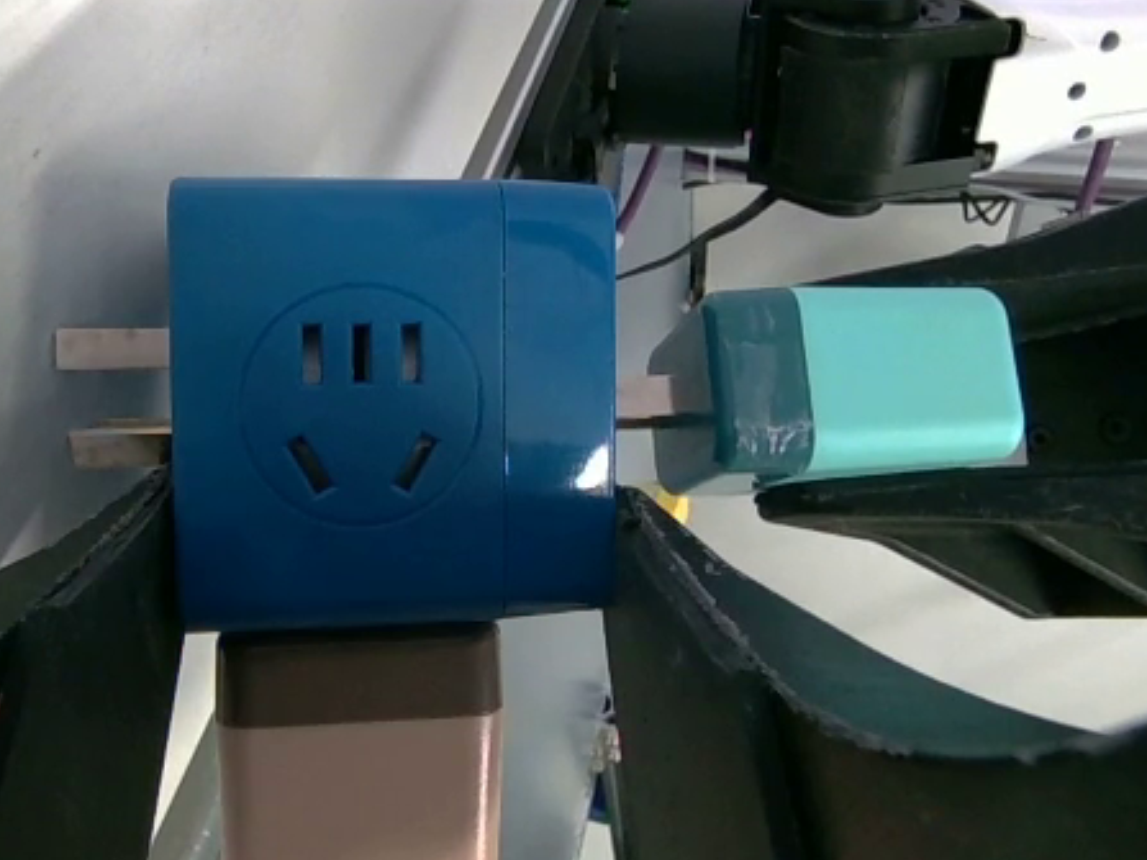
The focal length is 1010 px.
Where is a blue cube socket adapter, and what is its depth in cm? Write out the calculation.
Location: (396, 347)
Edges: (173, 405), (614, 405)
Size in pixels = 614 - 173 = 441 px
Physical size: about 5.7 cm
Distance = focal length * physical size / size in pixels = 1010 * 5.7 / 441 = 13.1 cm
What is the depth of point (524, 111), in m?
0.363
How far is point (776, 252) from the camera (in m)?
0.976
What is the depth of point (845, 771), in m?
0.061
